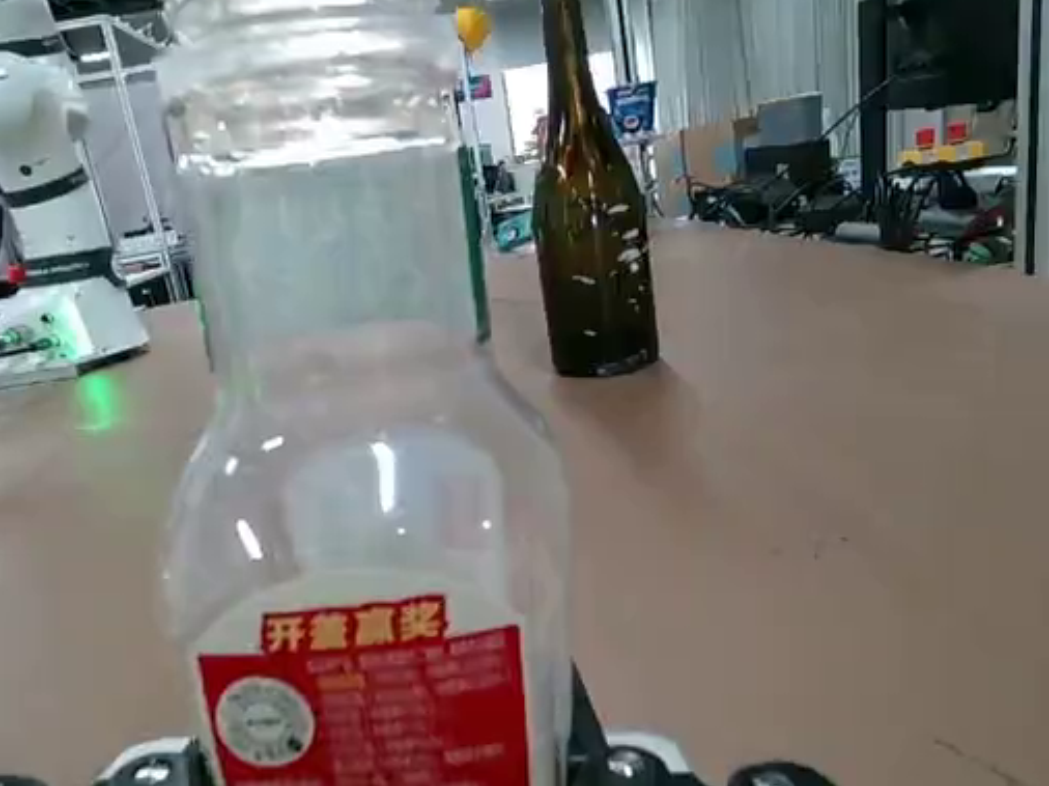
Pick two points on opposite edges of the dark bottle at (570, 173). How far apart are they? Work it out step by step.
Actual size ~ 6.9 cm
Edge pixels: (537, 177), (630, 168)
Size in the image = sqrt((630 - 537)**2 + (177 - 168)**2) = 93 px
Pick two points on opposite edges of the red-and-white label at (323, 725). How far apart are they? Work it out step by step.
Actual size ~ 4.0 cm
Edge pixels: (215, 734), (523, 709)
Size in the image = sqrt((523 - 215)**2 + (734 - 709)**2) = 309 px
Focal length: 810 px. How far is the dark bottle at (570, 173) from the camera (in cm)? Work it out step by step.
Distance from the camera = focal length * actual size / size in the image = 810 * 6.9 / 93 = 60.1 cm
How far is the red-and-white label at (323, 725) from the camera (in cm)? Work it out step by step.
Distance from the camera = focal length * actual size / size in the image = 810 * 4.0 / 309 = 10.5 cm
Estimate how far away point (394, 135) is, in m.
0.10
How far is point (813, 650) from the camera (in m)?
0.27
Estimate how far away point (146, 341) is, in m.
1.14
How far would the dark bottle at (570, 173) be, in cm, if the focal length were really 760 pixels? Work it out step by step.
Distance from the camera = focal length * actual size / size in the image = 760 * 6.9 / 93 = 56.4 cm
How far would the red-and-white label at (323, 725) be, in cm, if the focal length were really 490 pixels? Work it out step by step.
Distance from the camera = focal length * actual size / size in the image = 490 * 4.0 / 309 = 6.3 cm
